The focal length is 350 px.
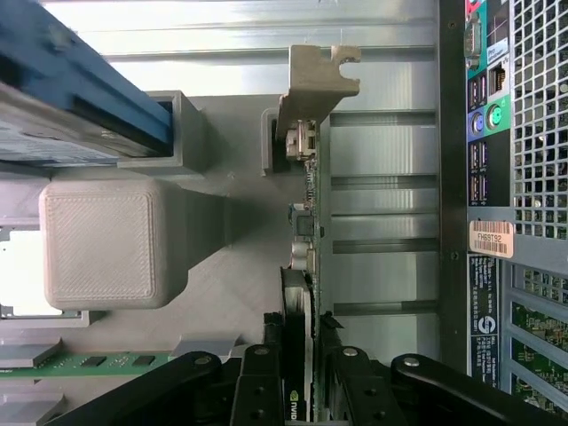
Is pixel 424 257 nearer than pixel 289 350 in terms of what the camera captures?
No

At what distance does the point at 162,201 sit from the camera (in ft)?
0.261

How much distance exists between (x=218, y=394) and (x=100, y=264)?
0.048m

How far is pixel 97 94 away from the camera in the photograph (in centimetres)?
11.0

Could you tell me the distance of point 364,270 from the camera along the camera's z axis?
0.222 metres

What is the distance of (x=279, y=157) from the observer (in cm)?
21.2

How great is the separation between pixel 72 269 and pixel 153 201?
23 millimetres

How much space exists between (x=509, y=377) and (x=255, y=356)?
0.579 feet

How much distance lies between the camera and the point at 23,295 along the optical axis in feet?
0.657

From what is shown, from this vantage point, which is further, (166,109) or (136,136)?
(166,109)

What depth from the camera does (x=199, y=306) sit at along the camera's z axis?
219 millimetres

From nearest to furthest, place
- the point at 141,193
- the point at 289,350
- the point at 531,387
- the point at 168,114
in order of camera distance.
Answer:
the point at 141,193 < the point at 289,350 < the point at 168,114 < the point at 531,387

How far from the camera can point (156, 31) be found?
0.218 metres

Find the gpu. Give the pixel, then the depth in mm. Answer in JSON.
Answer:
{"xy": [305, 222], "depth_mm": 147}

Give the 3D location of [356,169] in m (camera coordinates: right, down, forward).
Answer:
(0.046, -0.030, 0.220)

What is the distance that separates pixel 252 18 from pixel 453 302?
21.3cm

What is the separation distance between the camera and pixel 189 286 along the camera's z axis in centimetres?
21.8

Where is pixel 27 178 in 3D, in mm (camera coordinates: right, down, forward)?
(-154, -23, 208)
